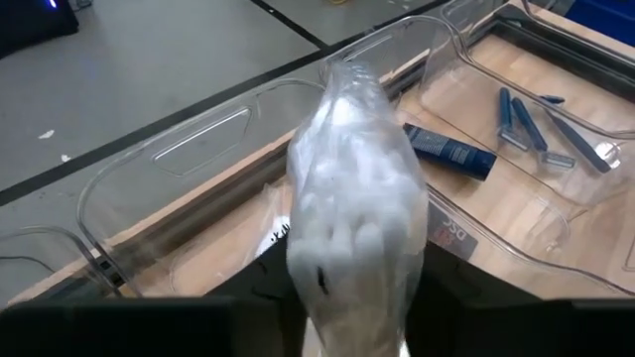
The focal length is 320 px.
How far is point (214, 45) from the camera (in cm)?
187.4
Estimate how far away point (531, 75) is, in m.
0.469
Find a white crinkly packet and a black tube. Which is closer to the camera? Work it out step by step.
White crinkly packet: at (354, 198), depth ≈ 6.8 cm
Black tube: at (448, 150), depth ≈ 32.4 cm
Comparison: 6.8 < 32.4
Closer: white crinkly packet
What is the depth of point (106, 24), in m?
1.882
